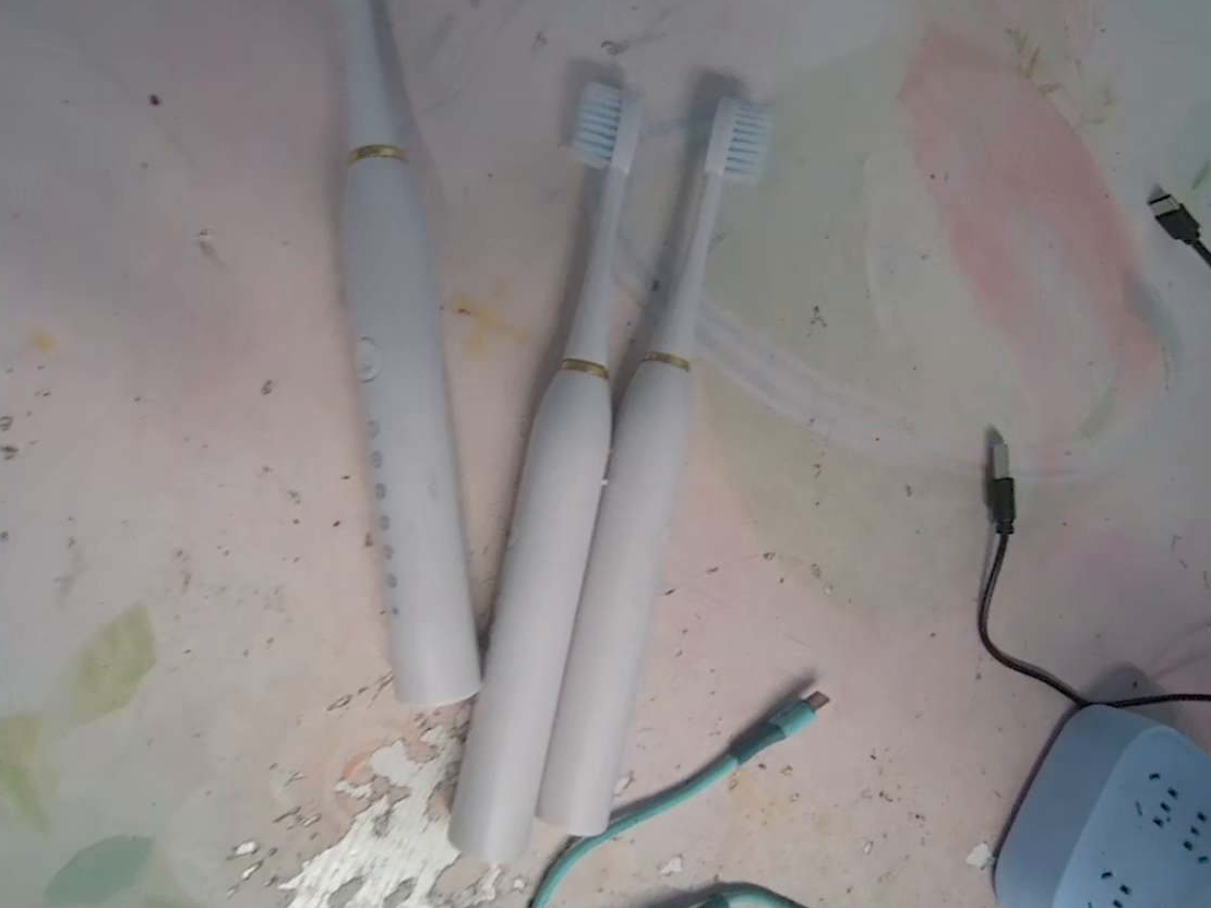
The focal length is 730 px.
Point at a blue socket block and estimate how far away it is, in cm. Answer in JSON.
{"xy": [1125, 845], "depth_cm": 29.3}
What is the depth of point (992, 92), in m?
0.27
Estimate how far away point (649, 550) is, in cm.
22.2
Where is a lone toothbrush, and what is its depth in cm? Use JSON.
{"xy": [411, 455], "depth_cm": 19.4}
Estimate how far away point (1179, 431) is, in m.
0.32
